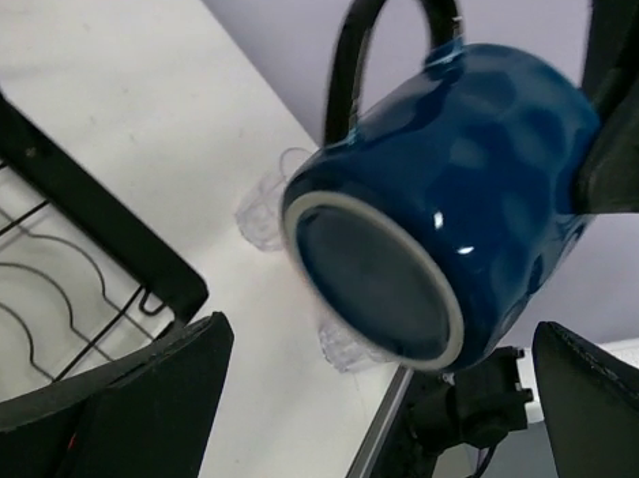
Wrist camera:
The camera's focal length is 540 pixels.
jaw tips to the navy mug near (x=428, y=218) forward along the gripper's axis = 1.6 cm
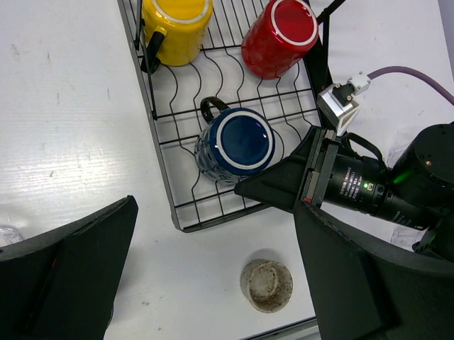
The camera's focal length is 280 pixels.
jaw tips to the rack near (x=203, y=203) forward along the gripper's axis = 14.5 cm
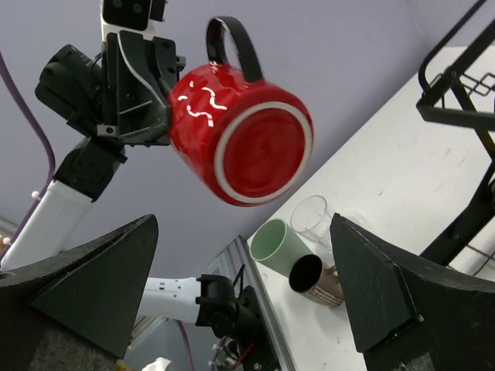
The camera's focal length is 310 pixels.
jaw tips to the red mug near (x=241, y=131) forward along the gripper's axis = 6.0 cm
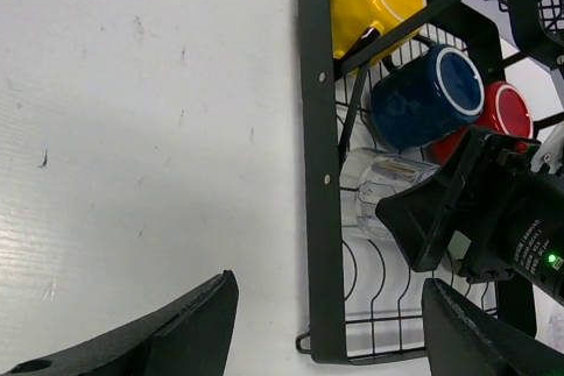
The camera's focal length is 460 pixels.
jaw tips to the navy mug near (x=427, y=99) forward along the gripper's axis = 29.1 cm
